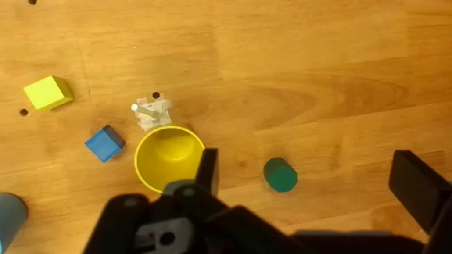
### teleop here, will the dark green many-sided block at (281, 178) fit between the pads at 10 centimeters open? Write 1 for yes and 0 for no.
1

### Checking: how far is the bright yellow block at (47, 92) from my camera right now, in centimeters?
Depth: 37.0 centimeters.

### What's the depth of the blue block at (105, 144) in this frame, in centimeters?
Maybe 39.1 centimeters.

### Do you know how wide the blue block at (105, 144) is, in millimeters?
roughly 37 millimeters

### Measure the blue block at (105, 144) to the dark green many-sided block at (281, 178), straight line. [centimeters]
Close to 22.6 centimeters.

